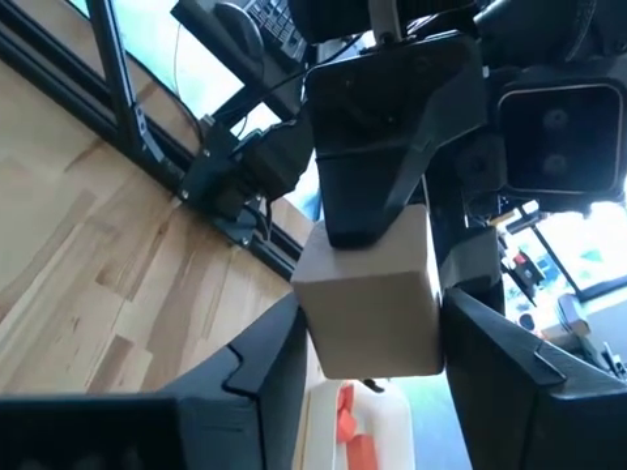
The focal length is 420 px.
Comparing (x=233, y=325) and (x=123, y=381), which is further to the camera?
(x=233, y=325)

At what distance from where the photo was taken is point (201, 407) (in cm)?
4.2

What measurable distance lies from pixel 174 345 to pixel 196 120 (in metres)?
0.392

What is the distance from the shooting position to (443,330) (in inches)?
3.72

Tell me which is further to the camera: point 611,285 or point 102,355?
point 611,285

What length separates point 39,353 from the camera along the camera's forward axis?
0.369 m

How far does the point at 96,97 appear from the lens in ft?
1.787

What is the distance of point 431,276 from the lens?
0.092 metres

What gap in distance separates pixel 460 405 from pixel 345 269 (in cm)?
3.7

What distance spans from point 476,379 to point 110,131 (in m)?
0.564

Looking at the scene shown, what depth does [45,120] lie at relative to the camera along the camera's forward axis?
489 millimetres

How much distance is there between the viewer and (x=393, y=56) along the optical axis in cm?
13.7

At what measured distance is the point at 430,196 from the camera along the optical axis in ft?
0.547

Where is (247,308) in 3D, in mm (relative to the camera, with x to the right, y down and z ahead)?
(-91, 103, 594)

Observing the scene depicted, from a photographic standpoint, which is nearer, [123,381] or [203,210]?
[123,381]

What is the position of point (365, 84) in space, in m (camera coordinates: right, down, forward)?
(0.017, -0.049, 0.138)

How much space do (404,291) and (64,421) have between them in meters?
0.066

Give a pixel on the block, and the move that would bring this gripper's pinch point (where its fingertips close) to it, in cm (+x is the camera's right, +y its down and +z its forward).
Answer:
(372,307), offset (-0.3, -0.3, -1.8)
